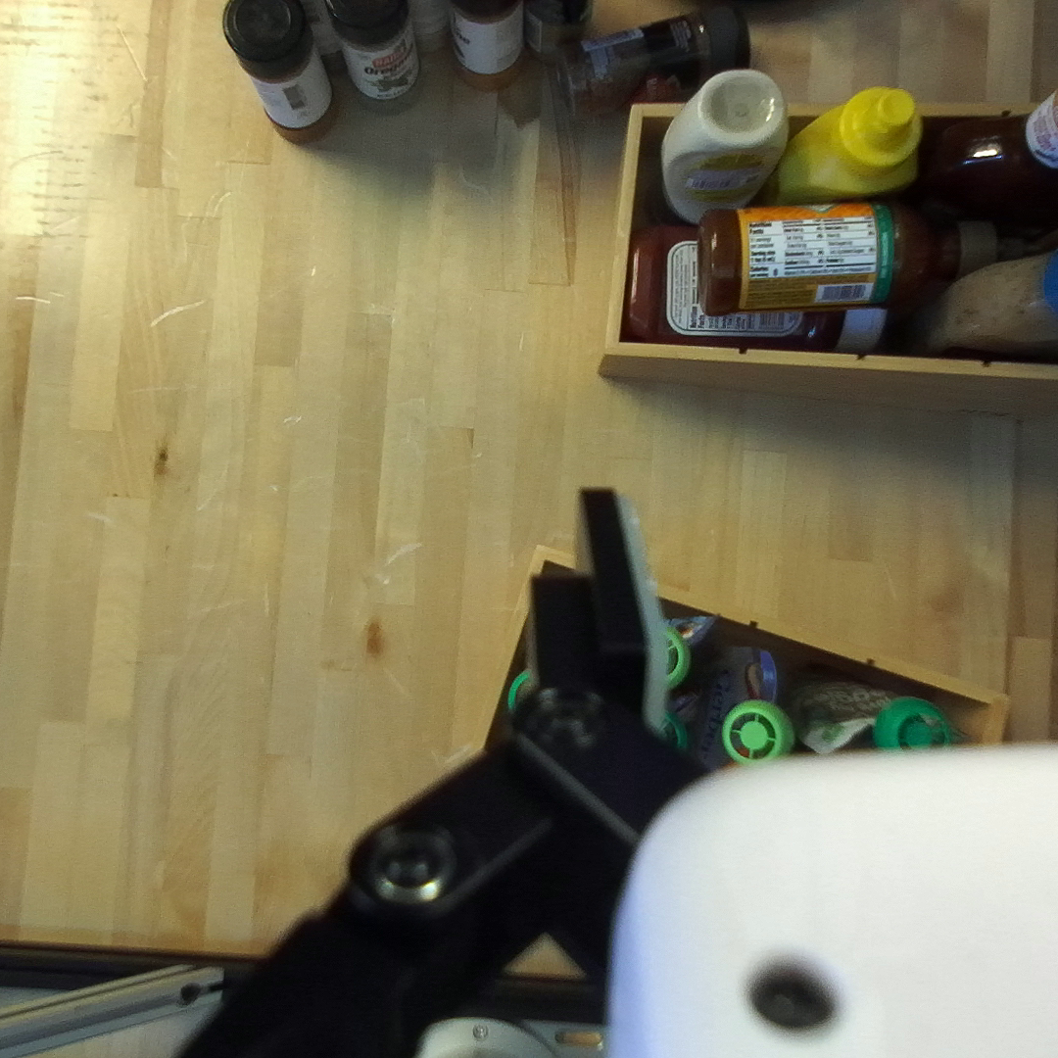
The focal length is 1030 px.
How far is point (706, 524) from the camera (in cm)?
63.8
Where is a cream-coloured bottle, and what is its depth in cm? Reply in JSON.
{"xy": [723, 145], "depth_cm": 50.5}
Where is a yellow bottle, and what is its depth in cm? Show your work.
Location: (847, 160)
Edges: (785, 152), (920, 136)
Span in pixels = √((920 - 785)² + (152 - 136)²) = 136 px
True span ≈ 6.7 cm
Depth = focal length × true span / span in pixels = 1030 × 6.7 / 136 = 50.7 cm
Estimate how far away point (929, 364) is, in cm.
53.8
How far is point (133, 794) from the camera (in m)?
0.631
